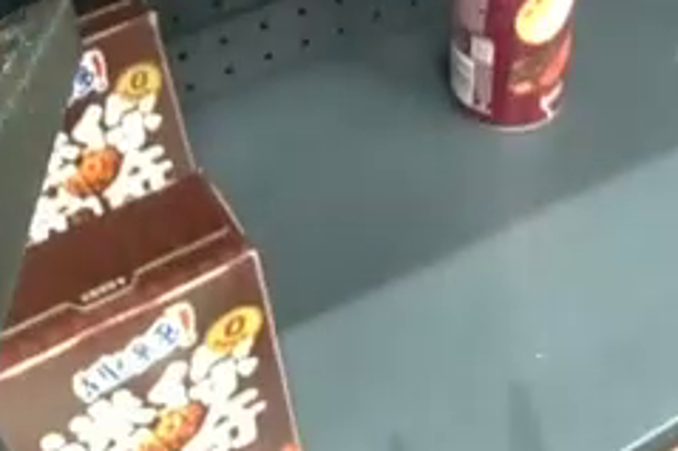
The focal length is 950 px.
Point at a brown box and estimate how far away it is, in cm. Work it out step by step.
Pixel: (134, 404)
Opposite edges: (3, 445), (267, 313)
Apparent size = √((267 - 3)² + (445 - 313)²) = 295 px
Actual size ≈ 8.4 cm
Depth = focal length × actual size / apparent size = 950 × 8.4 / 295 = 27.1 cm
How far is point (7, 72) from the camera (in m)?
0.106
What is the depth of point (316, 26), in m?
0.559
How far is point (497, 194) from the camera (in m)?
0.491
